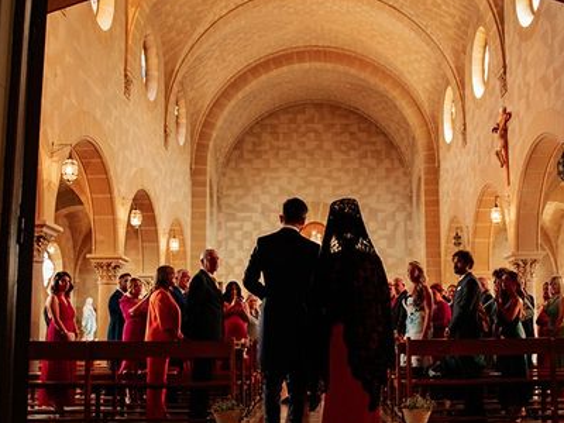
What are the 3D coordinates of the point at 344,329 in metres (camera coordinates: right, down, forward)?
(0.40, 0.75, 5.04)

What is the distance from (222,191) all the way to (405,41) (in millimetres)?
8958

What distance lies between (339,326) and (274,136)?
70.7 feet

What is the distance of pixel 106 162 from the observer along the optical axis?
45.2 ft

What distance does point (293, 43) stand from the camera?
71.8ft

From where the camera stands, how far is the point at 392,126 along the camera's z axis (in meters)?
25.4

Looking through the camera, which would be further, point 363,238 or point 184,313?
point 184,313

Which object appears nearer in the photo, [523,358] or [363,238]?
[363,238]

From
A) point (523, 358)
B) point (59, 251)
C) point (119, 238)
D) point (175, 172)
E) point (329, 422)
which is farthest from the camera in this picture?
point (59, 251)

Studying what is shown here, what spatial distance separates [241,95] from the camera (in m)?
22.6

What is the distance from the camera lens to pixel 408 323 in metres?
9.50

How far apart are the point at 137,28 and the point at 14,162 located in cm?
1350

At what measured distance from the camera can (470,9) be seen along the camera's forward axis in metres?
16.1

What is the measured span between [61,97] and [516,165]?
7604 millimetres

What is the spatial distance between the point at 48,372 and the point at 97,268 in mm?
6067

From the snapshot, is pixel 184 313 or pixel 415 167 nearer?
pixel 184 313

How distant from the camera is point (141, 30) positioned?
15956 mm

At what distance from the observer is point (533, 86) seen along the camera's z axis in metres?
12.8

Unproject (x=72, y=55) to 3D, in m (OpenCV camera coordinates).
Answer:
(-3.03, -2.26, 11.76)

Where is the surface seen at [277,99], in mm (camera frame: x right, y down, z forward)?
(-149, -3585, 25592)

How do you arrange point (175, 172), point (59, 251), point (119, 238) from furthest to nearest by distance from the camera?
point (59, 251) → point (175, 172) → point (119, 238)

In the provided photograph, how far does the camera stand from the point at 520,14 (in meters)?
13.6

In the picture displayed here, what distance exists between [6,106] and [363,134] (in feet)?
79.3
